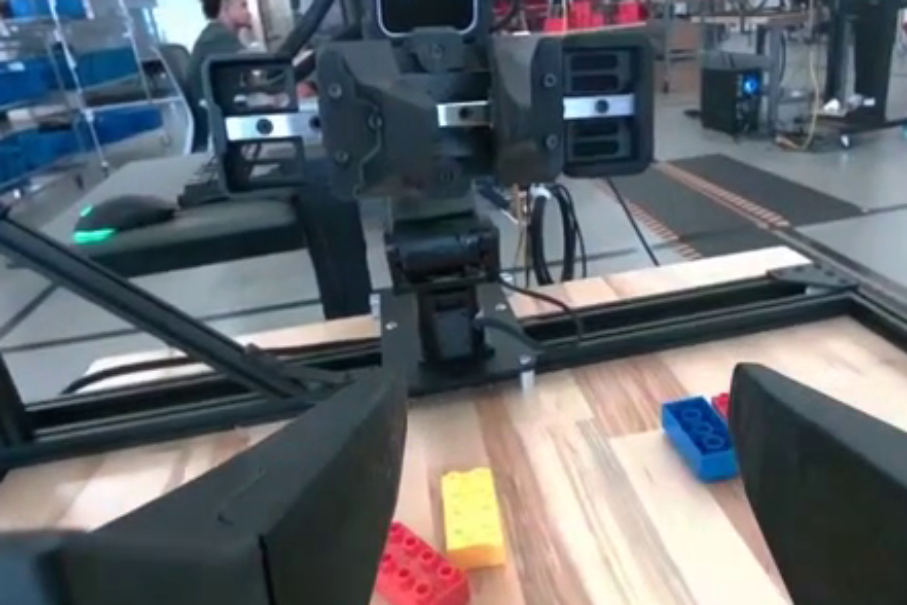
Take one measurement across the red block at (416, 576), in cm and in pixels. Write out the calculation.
True span: about 3.6 cm
Endpoints: (391, 604), (437, 554)
Span in the image = sqrt((437 - 391)^2 + (604 - 554)^2) = 68 px
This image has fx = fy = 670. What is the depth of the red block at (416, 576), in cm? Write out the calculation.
Distance from the camera = focal length * true span / span in the image = 670 * 3.6 / 68 = 35.5 cm
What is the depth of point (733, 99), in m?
4.71
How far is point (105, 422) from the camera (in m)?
0.53
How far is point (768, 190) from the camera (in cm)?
358.8
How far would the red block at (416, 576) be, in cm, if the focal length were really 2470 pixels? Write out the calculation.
Distance from the camera = focal length * true span / span in the image = 2470 * 3.6 / 68 = 130.8 cm
